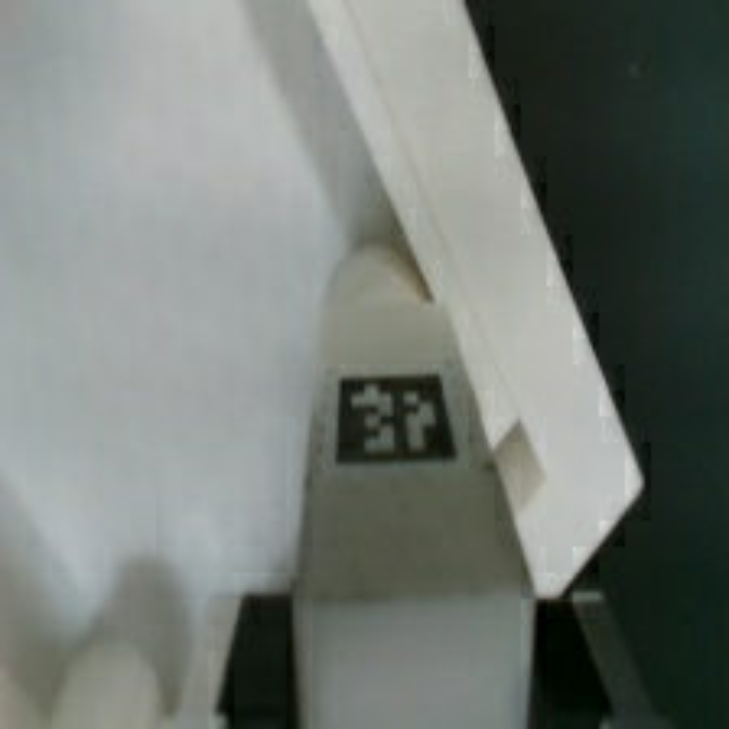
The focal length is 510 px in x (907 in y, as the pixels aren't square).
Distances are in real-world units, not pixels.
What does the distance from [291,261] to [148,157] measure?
0.136 feet

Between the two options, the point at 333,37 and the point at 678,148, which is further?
the point at 678,148

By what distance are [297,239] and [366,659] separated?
9.4 centimetres

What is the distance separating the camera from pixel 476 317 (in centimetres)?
12.7

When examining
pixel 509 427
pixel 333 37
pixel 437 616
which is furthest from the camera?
pixel 509 427

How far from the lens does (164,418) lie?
156 mm

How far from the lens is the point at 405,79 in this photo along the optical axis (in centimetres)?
11.5

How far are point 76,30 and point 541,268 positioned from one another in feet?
0.41

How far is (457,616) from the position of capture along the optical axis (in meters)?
0.06

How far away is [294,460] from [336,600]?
0.324 ft

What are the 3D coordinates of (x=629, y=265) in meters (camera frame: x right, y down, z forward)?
(0.079, -0.016, 0.156)

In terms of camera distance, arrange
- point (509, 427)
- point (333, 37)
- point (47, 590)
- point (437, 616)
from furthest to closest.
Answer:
point (47, 590), point (509, 427), point (333, 37), point (437, 616)

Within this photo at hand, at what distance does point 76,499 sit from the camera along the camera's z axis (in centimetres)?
15.9

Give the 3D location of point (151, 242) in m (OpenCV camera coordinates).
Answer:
(-0.061, -0.018, 0.145)

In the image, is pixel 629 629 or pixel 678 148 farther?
pixel 629 629

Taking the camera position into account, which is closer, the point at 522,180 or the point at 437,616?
the point at 437,616

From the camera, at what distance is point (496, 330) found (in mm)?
128

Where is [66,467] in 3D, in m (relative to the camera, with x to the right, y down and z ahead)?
(-0.092, 0.018, 0.157)

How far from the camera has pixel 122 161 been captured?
140 millimetres

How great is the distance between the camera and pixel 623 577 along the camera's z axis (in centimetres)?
17.8

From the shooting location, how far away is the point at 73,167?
14.0cm

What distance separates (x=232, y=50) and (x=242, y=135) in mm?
12
